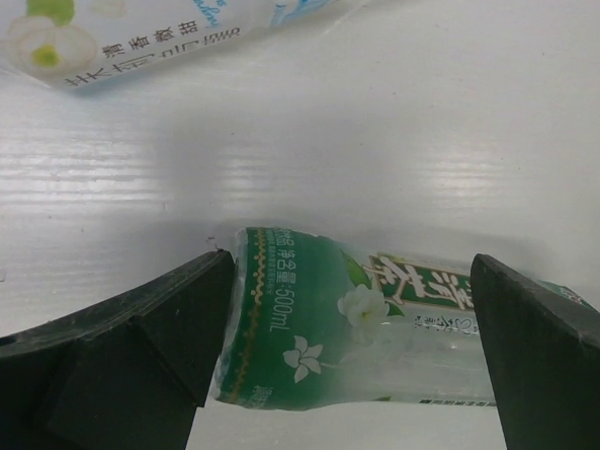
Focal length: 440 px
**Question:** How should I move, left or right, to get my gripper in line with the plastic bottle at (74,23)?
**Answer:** Left

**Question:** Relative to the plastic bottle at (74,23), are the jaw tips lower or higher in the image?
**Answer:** Lower

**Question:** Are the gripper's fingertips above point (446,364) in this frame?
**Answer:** Yes

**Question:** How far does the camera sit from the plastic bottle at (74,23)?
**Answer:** 121 mm

